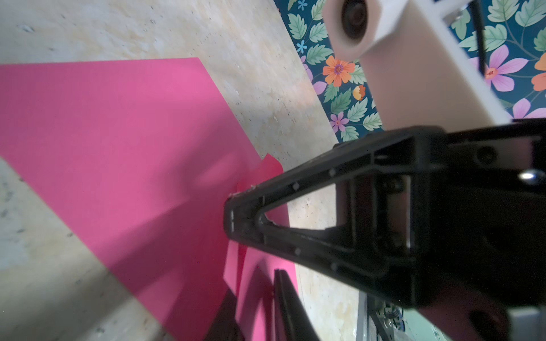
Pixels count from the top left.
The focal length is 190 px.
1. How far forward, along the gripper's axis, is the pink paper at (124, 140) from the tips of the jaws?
~36 mm
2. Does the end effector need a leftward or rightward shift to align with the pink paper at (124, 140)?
left
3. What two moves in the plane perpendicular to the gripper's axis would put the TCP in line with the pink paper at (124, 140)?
left 75 mm, up 56 mm
